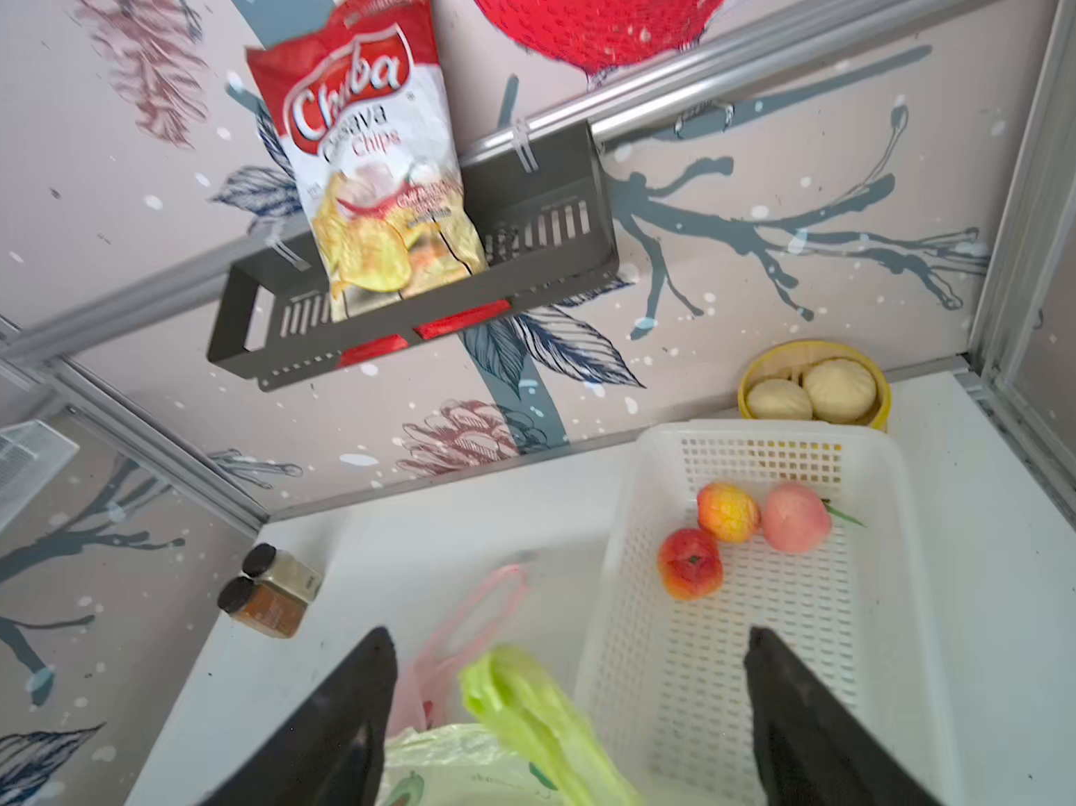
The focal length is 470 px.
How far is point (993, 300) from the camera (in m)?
0.559
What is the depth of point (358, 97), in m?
0.387
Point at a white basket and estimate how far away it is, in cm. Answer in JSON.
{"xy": [844, 602], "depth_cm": 46.0}
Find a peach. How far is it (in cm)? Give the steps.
Position in the image: (727, 508)
Endpoints: (698, 512), (759, 512)
Span in the image = 759 - 698 = 61 px
Real span: about 6.3 cm
Distance from the camera = focal length * real span / span in the image = 470 * 6.3 / 61 = 48.5 cm
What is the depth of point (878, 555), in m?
0.441
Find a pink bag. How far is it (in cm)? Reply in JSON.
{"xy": [426, 679], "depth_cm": 56.2}
